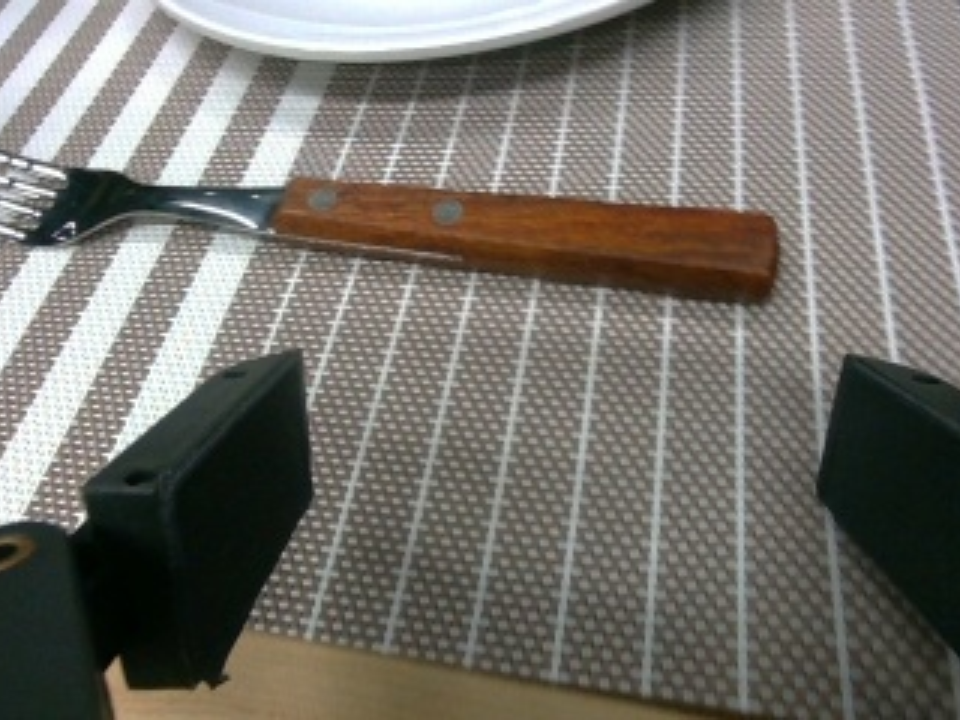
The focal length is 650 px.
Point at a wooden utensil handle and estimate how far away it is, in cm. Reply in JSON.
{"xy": [685, 250], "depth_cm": 11.8}
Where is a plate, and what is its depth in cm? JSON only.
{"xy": [343, 31], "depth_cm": 15.0}
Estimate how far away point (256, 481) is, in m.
0.077
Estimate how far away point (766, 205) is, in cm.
13.0
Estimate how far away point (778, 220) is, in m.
0.128
